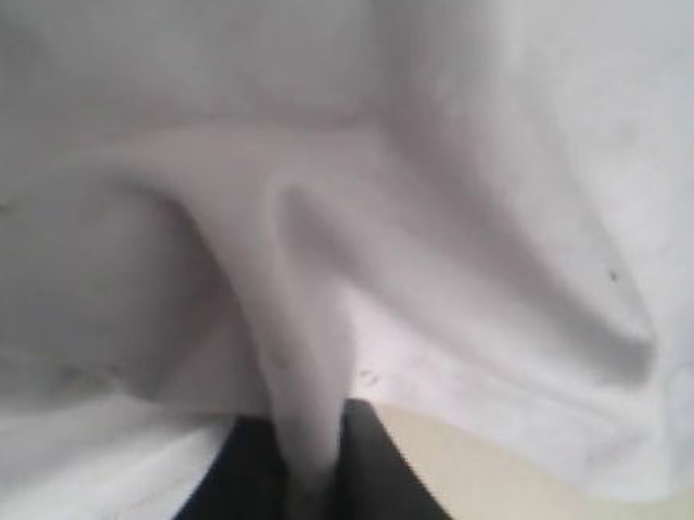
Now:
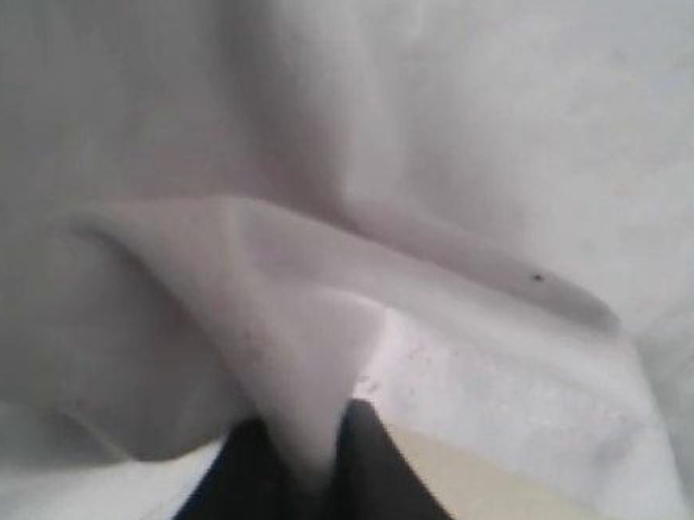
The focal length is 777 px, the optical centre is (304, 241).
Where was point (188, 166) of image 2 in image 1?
[259, 24]
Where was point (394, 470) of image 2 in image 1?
on the gripper
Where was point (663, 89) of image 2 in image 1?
out of view
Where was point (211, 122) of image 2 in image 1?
out of view
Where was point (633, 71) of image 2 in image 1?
out of view
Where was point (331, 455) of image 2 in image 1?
on the gripper
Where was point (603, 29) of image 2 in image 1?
out of view
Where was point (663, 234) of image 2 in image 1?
out of view
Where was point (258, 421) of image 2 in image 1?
on the gripper
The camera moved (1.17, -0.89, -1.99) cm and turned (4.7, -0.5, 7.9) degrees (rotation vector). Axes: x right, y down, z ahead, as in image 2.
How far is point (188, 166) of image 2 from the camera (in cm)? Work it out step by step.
In image 1: (259, 24)
Lens distortion: small
With the camera's turn undone = (259, 24) rotated by (-4.7, 0.5, -7.9) degrees = (242, 99)
Disparity in y = 99 - 166 = -67 px
Pixels from centre = 99 - 241 = -142 px
Depth = (focal length * move down - pixels from centre * move ahead) / disparity = (777 * (-0.89) - (-142) * (-1.99)) / (-67) = (-691.53 - 282.58) / (-67) = -974.11 / (-67) = 14.5 cm
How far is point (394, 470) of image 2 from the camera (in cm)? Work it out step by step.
In image 1: it moves with the camera, so can't triangulate
Depth ~ 9.5 cm
